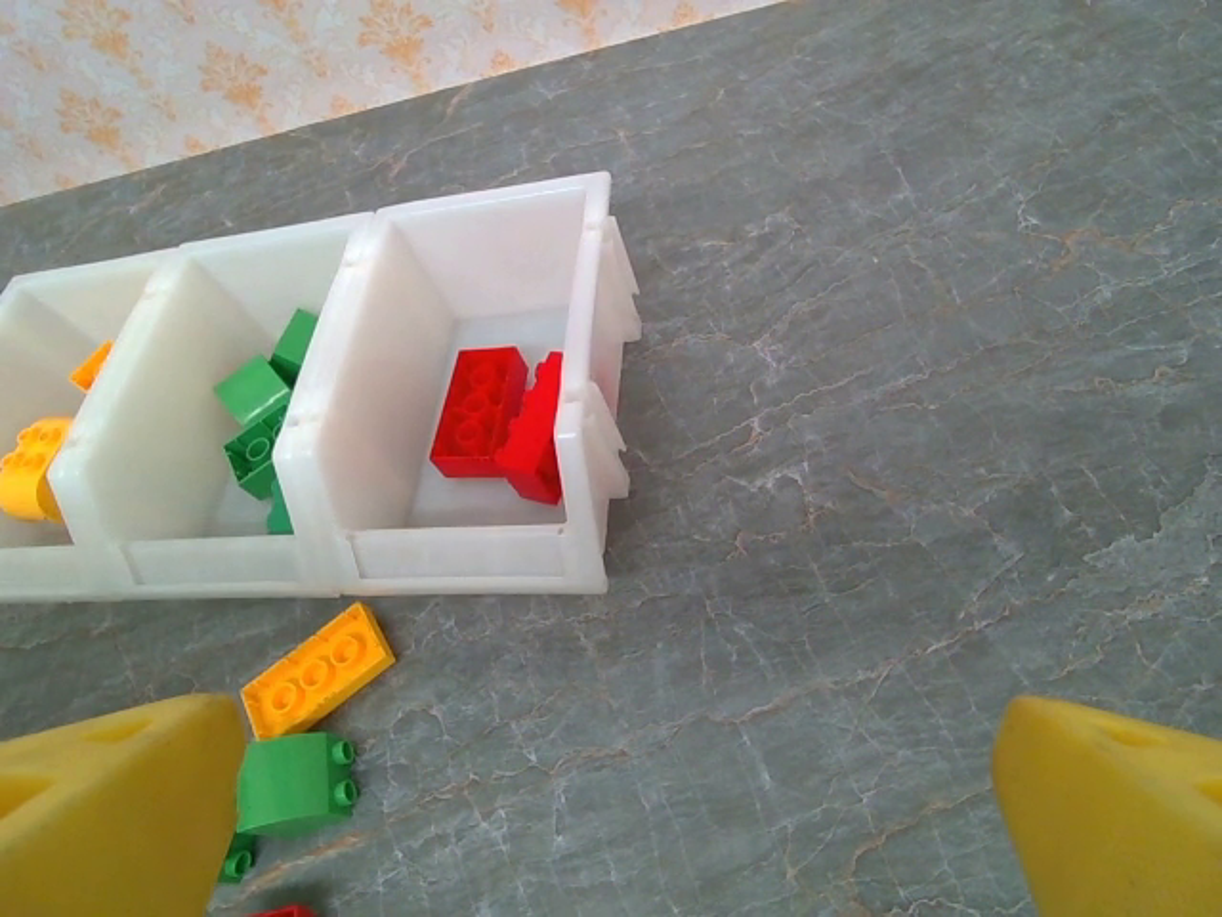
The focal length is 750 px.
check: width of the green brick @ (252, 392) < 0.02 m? No
